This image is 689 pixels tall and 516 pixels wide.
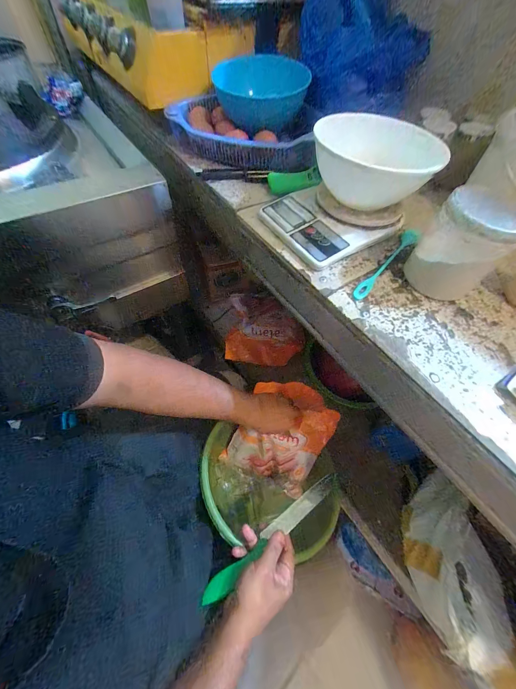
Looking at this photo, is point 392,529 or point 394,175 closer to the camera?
point 394,175

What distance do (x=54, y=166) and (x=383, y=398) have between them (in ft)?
2.179

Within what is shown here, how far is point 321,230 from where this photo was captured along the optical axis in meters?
0.372

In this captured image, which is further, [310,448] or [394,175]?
[310,448]

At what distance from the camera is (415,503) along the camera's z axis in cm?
52.2

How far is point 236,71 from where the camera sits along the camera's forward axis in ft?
1.673

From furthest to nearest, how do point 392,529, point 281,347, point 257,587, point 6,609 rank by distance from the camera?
point 281,347, point 392,529, point 257,587, point 6,609

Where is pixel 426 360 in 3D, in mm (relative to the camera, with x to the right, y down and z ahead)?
(191, 18, 294)

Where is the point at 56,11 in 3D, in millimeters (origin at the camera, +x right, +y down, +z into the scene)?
(-439, -725, 565)

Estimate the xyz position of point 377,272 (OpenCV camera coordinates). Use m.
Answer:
(0.167, -0.101, 0.362)

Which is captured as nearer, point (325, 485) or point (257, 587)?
point (257, 587)

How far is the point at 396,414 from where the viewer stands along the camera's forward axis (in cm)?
32.9

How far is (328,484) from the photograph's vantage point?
599mm

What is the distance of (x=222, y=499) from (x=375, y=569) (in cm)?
48.3

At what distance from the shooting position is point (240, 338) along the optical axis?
2.314 ft

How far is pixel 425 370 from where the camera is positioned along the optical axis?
0.287 meters

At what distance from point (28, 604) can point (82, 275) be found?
19.18 inches

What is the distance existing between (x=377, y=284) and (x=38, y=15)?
3.384 feet

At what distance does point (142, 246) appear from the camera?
0.544 meters

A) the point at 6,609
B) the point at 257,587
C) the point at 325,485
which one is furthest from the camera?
the point at 325,485

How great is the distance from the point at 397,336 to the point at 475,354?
0.300ft

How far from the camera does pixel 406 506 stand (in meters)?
0.530

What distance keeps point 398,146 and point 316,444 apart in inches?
21.24
